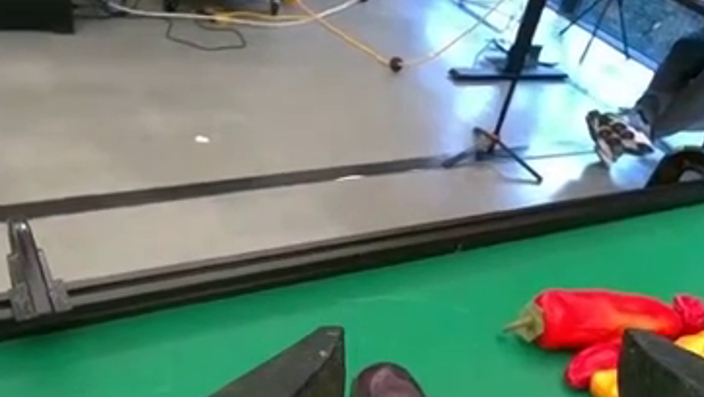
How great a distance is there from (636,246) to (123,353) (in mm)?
406

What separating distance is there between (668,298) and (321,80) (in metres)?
2.106

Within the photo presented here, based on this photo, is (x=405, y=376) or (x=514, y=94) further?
(x=514, y=94)

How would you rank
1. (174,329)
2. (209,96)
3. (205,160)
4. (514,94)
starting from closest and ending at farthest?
1. (174,329)
2. (205,160)
3. (209,96)
4. (514,94)

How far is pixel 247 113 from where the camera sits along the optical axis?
7.117ft

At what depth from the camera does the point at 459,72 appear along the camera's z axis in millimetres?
2687

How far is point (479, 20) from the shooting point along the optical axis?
3.278 meters

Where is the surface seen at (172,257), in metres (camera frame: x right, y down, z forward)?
(-0.425, 0.145, 1.545)

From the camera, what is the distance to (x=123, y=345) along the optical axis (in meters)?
0.351

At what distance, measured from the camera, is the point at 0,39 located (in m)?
2.323

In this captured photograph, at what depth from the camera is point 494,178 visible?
2.100 metres

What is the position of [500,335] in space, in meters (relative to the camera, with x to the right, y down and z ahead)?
(0.098, 0.090, 0.400)

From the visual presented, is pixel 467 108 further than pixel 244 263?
Yes

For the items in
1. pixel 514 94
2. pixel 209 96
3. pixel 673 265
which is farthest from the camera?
pixel 514 94

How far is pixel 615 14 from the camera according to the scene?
10.860ft

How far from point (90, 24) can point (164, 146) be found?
88.2cm

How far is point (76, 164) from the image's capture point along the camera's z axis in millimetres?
1800

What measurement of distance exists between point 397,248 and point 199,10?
8.375 feet

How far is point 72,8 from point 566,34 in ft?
7.982

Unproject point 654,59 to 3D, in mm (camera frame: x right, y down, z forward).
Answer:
(1526, -702, 3105)

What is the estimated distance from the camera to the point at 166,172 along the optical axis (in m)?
1.828

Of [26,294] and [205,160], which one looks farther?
[205,160]

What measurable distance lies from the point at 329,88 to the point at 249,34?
51.8cm
